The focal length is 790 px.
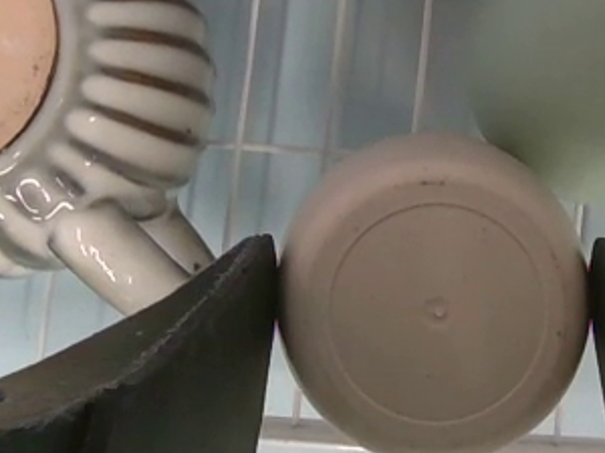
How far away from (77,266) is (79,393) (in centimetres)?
10.9

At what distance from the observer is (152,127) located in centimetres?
18.7

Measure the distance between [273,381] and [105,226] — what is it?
121 mm

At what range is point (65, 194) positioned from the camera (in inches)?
7.15

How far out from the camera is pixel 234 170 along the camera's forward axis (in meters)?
0.282

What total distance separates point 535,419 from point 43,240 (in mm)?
114

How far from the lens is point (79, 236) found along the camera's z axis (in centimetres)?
18.5

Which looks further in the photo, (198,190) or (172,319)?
(198,190)

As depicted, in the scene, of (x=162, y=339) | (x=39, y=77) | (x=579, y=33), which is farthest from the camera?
(x=39, y=77)

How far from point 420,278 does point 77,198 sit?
8.5cm

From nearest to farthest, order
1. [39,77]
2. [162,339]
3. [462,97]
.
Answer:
1. [162,339]
2. [39,77]
3. [462,97]

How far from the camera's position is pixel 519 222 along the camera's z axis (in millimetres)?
131

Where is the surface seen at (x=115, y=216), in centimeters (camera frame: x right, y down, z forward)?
(-4.1, -0.3, 18.8)

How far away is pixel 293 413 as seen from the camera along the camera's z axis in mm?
285

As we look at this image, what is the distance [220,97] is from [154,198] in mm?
96

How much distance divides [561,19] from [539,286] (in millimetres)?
46

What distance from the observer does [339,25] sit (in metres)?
0.276

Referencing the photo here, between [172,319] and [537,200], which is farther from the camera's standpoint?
[537,200]

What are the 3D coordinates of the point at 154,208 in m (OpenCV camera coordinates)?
(-0.035, -0.005, 0.198)

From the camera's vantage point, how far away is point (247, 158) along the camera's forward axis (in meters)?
0.284

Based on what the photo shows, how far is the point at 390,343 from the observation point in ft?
0.448

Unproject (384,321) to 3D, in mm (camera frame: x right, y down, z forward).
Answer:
(14, 16, 136)

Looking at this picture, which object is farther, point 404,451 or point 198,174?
point 198,174
